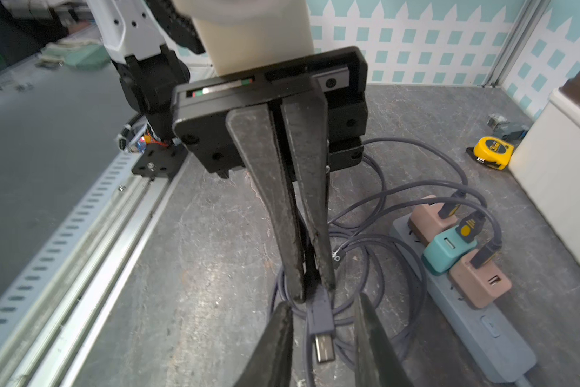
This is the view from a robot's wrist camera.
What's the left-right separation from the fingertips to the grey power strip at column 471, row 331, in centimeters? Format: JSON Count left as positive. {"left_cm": -14.9}
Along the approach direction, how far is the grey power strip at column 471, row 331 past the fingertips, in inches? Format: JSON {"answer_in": 3.4}
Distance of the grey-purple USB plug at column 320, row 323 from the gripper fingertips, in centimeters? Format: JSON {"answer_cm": 0.8}
